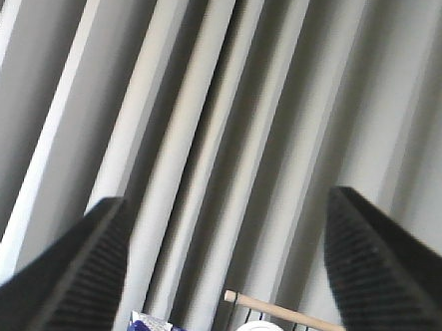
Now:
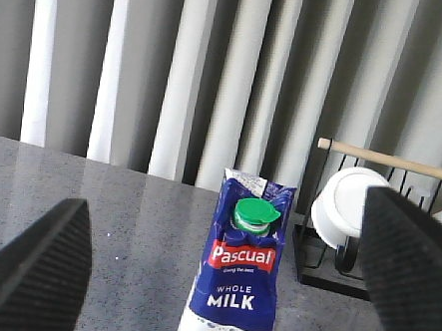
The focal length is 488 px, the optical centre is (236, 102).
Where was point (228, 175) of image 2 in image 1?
[135, 318]
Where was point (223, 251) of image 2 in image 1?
out of view
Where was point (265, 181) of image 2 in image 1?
[171, 326]
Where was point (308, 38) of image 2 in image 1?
[220, 192]
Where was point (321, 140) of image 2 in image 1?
[228, 292]
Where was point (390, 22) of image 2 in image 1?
[292, 182]
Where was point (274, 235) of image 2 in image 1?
out of view
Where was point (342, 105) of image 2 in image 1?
[250, 259]
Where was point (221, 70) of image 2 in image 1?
[134, 219]
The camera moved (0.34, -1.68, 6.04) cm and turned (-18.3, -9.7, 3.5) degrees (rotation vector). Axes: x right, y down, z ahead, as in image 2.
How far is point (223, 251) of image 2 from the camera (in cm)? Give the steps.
Match in image 1: out of view, so can't triangulate
Depth ≈ 36.3 cm
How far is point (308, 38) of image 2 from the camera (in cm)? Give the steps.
Match in image 1: (220, 192)
Lens distortion: small
With the camera's turn undone = (220, 192) rotated by (18.3, 9.7, -3.5) degrees = (304, 33)
Parallax in y = 33 - 38 = -5 px, too small to triangulate
Depth ≈ 77.1 cm
